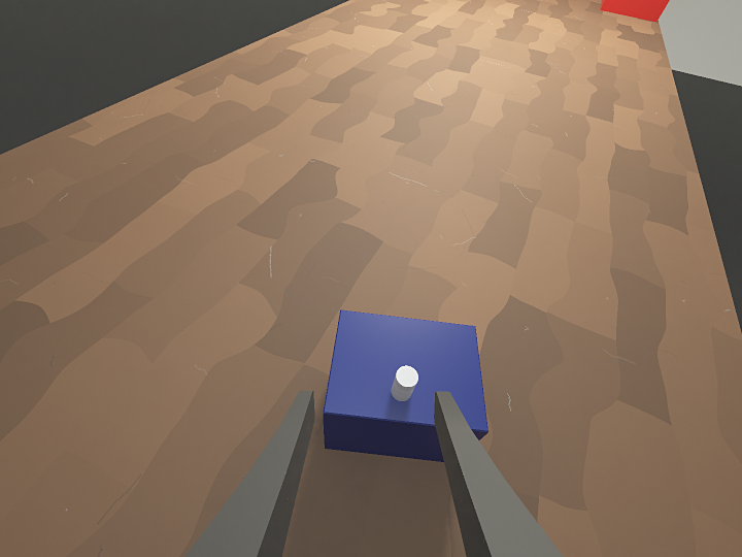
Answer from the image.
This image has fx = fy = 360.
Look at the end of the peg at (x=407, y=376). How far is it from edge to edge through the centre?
Approximately 0.8 centimetres

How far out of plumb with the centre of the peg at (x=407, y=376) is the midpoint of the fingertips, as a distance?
Approximately 2.4 centimetres

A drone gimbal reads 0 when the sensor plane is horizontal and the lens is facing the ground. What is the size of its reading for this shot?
Approximately 40 degrees

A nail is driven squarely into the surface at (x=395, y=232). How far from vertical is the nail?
Approximately 0 degrees

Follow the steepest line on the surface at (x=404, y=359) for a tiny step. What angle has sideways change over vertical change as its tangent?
Approximately 90 degrees

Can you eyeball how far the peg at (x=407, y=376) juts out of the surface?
Approximately 1.4 centimetres

